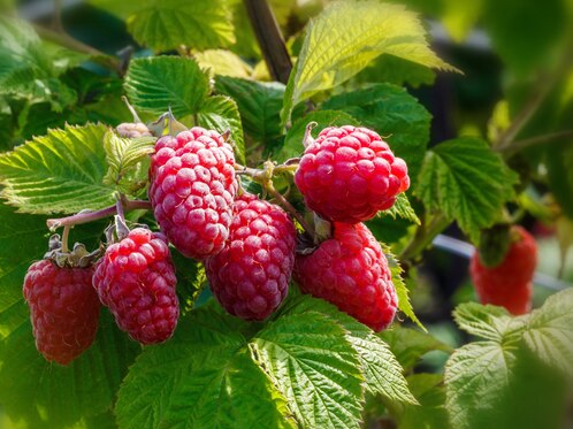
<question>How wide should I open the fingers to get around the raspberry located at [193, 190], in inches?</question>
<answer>roughly 0.6 inches</answer>
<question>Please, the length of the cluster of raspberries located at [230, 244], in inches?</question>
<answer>around 2.8 inches</answer>
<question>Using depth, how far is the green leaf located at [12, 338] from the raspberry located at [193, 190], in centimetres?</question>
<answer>The distance is about 6.3 centimetres.</answer>
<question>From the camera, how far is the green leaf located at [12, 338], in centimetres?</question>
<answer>I'd say 28.9 centimetres.</answer>
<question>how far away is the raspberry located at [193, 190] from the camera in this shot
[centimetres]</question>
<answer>Maybe 24.8 centimetres.</answer>
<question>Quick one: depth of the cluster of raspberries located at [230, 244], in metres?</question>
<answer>0.256 metres, roughly.</answer>
